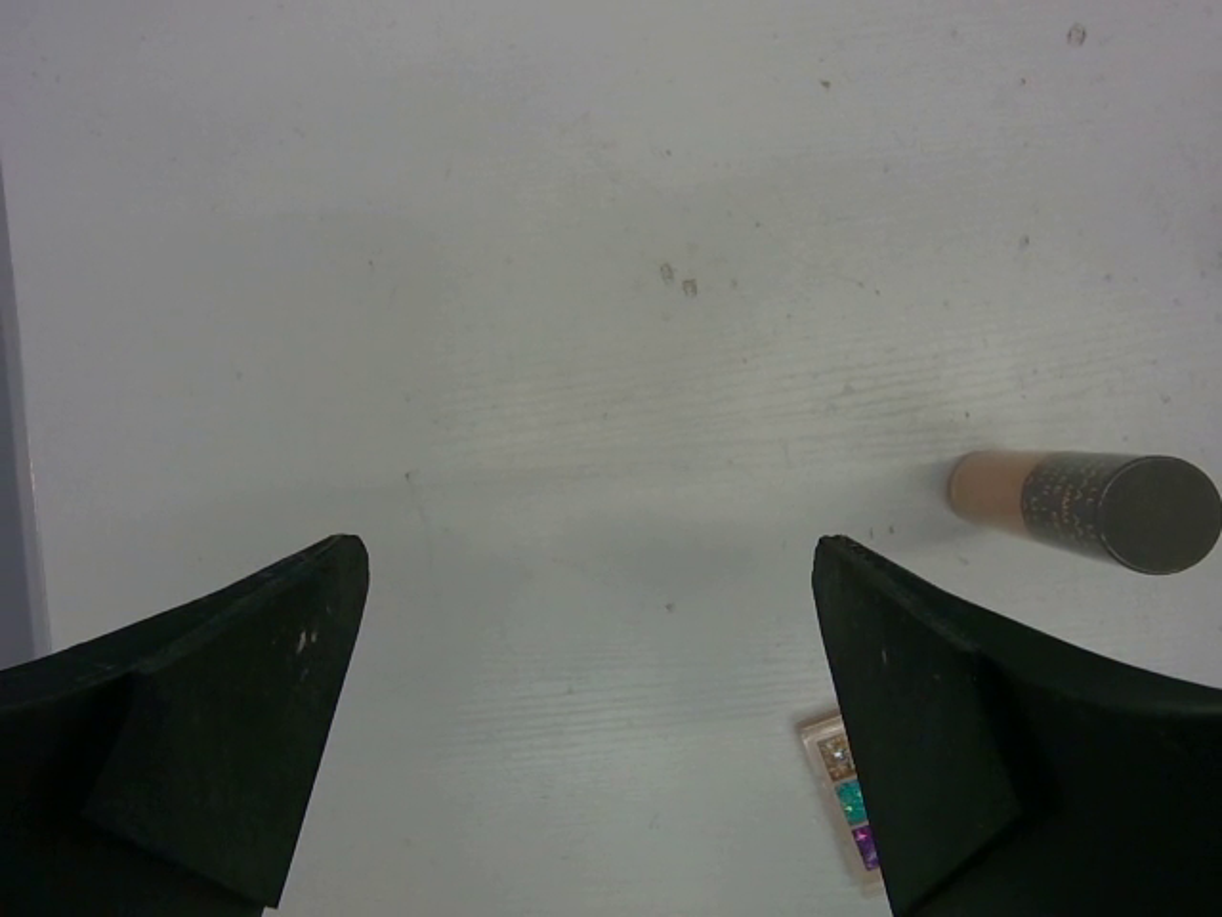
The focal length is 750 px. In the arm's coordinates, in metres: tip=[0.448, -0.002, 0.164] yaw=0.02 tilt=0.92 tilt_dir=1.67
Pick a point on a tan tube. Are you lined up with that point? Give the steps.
Tan tube: pixel (1089, 509)
Going straight down, the gripper lands at: (644, 519)
Gap right in the picture: about 0.121 m
Gap up in the picture: about 0.007 m
Picture right, in the arm's axes = (cos(yaw), sin(yaw)) = (cos(0.02), sin(0.02)) = (1.000, 0.020)
Picture up, in the arm's axes = (-sin(yaw), cos(yaw)) = (-0.020, 1.000)
Move = gap right * picture right + gap up * picture up = 0.121 * (1.000, 0.020) + 0.007 * (-0.020, 1.000) = (0.121, 0.009) m
Target = tip + move = (0.448, -0.002) + (0.121, 0.009) = (0.569, 0.007) m
Distance to move = sqrt(0.121^2 + 0.009^2) = 0.121 m
Lined up (within 0.02 m)? 0.121 >= 0.02, so no
